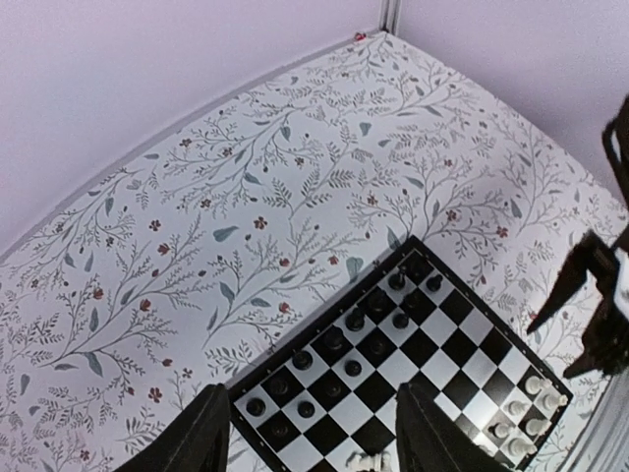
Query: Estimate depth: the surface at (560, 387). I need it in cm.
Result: 27.8 centimetres
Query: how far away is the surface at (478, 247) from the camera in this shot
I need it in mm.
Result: 384 millimetres
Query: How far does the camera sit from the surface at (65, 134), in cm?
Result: 38.5 centimetres
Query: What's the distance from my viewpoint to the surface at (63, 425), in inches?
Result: 10.9 inches
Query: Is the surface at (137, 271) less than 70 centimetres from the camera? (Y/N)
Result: Y
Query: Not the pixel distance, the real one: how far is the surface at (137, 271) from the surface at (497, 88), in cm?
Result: 69.7 centimetres
